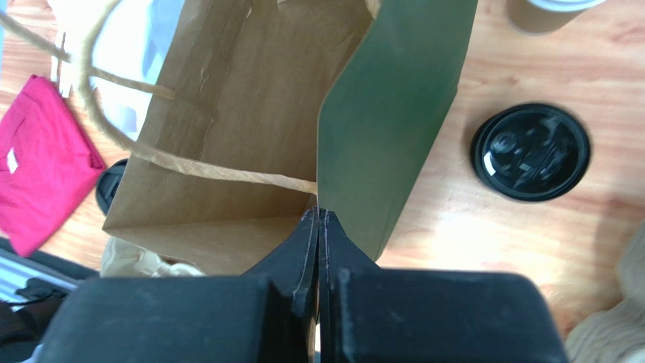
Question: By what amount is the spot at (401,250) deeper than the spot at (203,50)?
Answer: 20.8 cm

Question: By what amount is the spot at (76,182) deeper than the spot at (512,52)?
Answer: 16.5 cm

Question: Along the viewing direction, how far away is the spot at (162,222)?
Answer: 18.8 cm

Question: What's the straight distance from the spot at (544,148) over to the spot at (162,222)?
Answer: 32.4 cm

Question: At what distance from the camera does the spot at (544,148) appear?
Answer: 30.1 cm

